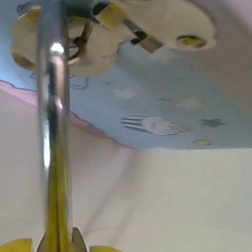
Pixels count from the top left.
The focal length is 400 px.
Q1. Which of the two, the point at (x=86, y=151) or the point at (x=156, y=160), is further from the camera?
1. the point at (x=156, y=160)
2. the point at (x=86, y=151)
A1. 1

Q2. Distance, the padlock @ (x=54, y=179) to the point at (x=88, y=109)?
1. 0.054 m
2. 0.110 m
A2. 1

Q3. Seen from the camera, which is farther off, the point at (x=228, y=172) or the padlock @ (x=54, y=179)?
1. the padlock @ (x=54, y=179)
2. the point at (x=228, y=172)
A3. 2

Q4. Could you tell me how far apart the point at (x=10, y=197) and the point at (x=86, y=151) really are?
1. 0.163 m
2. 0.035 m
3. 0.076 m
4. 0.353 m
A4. 2

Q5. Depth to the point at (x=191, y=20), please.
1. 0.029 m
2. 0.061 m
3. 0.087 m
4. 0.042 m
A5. 2

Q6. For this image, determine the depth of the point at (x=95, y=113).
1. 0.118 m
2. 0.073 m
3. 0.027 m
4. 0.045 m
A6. 1

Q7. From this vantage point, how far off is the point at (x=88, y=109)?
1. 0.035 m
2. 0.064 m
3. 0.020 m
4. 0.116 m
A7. 4

